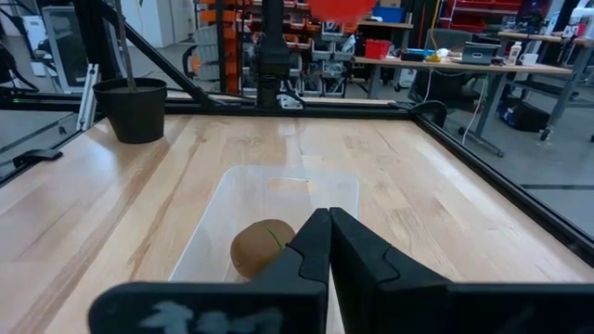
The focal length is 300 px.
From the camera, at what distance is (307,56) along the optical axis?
85.82 inches

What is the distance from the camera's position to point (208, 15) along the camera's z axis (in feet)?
7.88

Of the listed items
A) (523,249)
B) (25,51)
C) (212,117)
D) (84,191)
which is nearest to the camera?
(523,249)

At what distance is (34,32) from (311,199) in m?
4.45

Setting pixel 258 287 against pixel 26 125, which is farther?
pixel 26 125

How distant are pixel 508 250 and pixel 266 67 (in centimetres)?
55.7

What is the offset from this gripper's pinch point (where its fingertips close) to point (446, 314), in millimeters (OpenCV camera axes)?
(7, -1, -74)

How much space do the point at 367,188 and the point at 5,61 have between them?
80.3 cm

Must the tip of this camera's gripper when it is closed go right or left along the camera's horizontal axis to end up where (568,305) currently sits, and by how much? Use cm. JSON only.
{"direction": "right", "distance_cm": 2.1}

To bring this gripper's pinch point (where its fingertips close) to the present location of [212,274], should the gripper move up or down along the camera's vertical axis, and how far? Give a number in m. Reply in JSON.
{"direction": "down", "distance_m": 0.087}

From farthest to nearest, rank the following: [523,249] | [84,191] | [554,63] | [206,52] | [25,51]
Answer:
1. [25,51]
2. [554,63]
3. [206,52]
4. [84,191]
5. [523,249]

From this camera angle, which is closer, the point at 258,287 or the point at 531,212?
the point at 258,287

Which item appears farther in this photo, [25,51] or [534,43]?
[25,51]

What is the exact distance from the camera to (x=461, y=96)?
2.80 meters

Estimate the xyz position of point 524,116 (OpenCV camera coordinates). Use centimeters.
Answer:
(250.5, -56.8, 328.7)

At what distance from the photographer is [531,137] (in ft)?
10.23

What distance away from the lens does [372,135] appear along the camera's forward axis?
650 mm

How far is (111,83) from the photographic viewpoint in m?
0.55

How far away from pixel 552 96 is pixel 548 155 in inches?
28.34

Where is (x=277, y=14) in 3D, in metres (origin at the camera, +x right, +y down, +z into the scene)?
(-0.045, -0.321, 0.624)

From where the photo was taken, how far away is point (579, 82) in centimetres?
286.7

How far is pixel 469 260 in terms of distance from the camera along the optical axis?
339 millimetres

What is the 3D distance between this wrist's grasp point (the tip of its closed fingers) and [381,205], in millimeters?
334

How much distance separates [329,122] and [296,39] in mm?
1638

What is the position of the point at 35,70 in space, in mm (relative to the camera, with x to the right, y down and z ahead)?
(-2925, -1077, 3306)

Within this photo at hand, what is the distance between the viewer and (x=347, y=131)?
2.196 feet

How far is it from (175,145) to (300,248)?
53.2 cm
